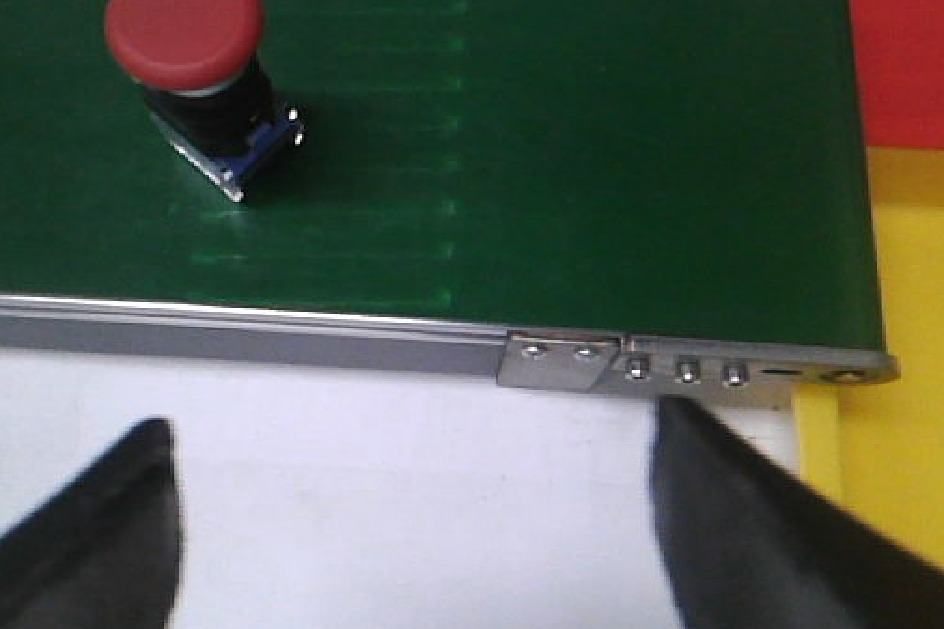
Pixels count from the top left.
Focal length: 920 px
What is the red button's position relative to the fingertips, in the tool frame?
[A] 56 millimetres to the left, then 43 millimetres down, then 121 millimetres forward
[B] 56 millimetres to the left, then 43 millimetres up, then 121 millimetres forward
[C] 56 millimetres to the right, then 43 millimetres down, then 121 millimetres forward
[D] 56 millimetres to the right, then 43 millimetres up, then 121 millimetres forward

B

